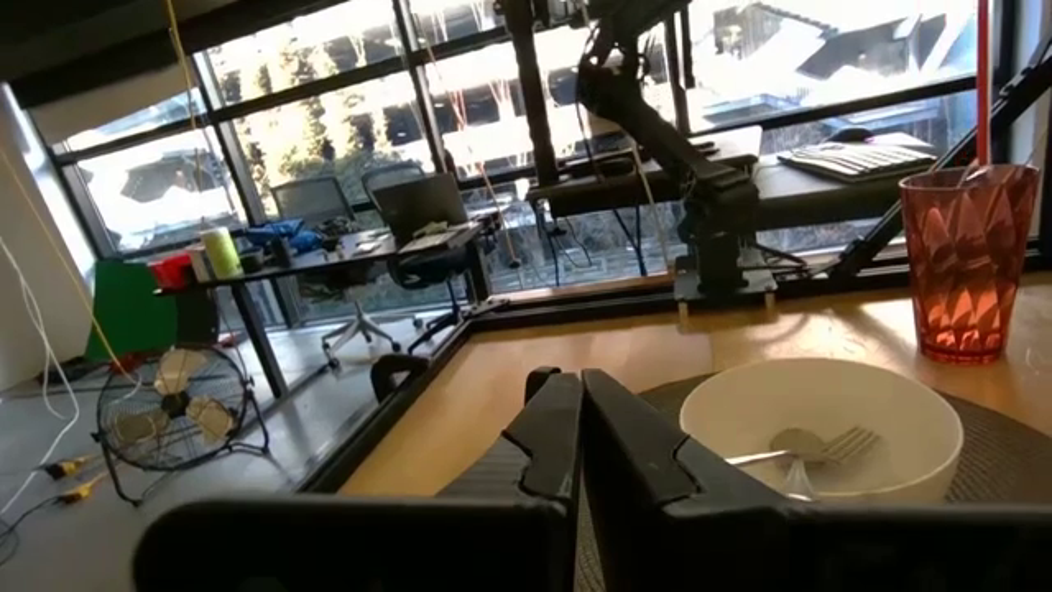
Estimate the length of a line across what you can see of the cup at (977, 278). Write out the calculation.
True span ~ 17.0 cm
Endpoints: (968, 170), (985, 362)
Span in pixels = sqrt((985 - 968)**2 + (362 - 170)**2) = 193 px
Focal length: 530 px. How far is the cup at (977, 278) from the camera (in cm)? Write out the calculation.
Depth = focal length * true span / span in pixels = 530 * 17.0 / 193 = 46.7 cm
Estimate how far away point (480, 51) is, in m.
3.12
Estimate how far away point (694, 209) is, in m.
0.70
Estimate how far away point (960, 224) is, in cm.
44.0
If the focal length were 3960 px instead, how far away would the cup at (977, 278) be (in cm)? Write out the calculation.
Depth = focal length * true span / span in pixels = 3960 * 17.0 / 193 = 348.8 cm
